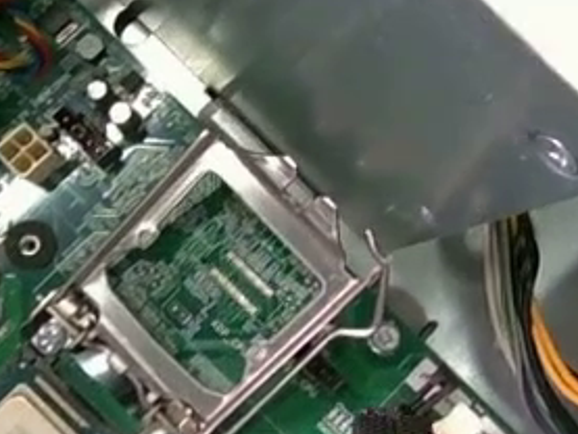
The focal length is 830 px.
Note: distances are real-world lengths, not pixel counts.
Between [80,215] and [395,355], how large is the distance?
8.4 centimetres

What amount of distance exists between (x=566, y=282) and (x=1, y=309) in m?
0.144

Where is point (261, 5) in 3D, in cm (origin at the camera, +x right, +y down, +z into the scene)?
(-0.4, -3.1, 12.1)

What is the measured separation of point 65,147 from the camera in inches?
8.08

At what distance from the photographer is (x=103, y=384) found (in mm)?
201

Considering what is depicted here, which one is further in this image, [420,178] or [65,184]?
[65,184]

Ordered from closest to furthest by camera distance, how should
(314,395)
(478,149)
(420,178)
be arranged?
(478,149), (420,178), (314,395)

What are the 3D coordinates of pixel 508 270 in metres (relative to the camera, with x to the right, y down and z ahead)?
(0.052, 0.013, 0.192)

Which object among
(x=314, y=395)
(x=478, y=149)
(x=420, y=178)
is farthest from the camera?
(x=314, y=395)

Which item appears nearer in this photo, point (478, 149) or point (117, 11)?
point (478, 149)

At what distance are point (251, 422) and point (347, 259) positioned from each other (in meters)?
0.045

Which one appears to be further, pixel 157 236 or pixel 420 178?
pixel 157 236

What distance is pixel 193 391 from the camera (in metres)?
0.202

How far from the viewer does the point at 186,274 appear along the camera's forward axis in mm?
205

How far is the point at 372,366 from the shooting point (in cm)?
20.5

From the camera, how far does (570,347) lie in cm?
21.9

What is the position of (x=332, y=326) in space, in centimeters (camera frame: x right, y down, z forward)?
(1.1, 2.6, 20.1)

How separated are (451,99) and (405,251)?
131 mm

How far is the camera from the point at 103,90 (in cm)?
20.5

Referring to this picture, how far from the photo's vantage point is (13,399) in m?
0.194

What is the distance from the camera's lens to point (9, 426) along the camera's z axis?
0.636 ft

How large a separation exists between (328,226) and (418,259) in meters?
0.030

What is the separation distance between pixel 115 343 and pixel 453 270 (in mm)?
87
